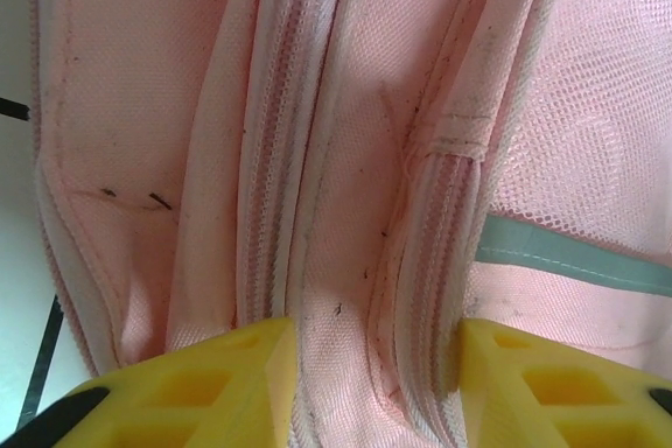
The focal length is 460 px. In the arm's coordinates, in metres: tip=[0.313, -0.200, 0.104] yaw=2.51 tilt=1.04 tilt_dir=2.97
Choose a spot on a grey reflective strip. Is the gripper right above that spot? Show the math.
Grey reflective strip: pixel (509, 243)
Where the gripper would land: (378, 338)
Offset right in the image: about 0.030 m
Offset up in the image: about 0.016 m
Image right, in the arm's axes = (cos(yaw), sin(yaw)) = (cos(2.51), sin(2.51)) = (-0.807, 0.590)
Image up, in the arm's axes = (-sin(yaw), cos(yaw)) = (-0.590, -0.807)
Move = offset right * image right + offset up * image up = 0.030 * (-0.807, 0.590) + 0.016 * (-0.590, -0.807) = (-0.034, 0.005) m
Target = tip + move = (0.313, -0.200) + (-0.034, 0.005) = (0.279, -0.195) m
Length of the move = sqrt((-0.034)^2 + 0.005^2) = 0.034 m
Lined up (within 0.02 m)? 0.034 >= 0.02, so no
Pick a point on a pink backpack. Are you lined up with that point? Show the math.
Pink backpack: pixel (377, 116)
Where the gripper would land: (378, 338)
Offset right in the image: about 0.009 m
Offset up in the image: about 0.045 m
Image right, in the arm's axes = (cos(yaw), sin(yaw)) = (cos(2.51), sin(2.51)) = (-0.807, 0.590)
Image up, in the arm's axes = (-sin(yaw), cos(yaw)) = (-0.590, -0.807)
Move = offset right * image right + offset up * image up = 0.009 * (-0.807, 0.590) + 0.045 * (-0.590, -0.807) = (-0.034, -0.031) m
Target = tip + move = (0.313, -0.200) + (-0.034, -0.031) = (0.279, -0.231) m
Length of the move = sqrt((-0.034)^2 + (-0.031)^2) = 0.046 m
Lined up (within 0.02 m)? 0.046 >= 0.02, so no
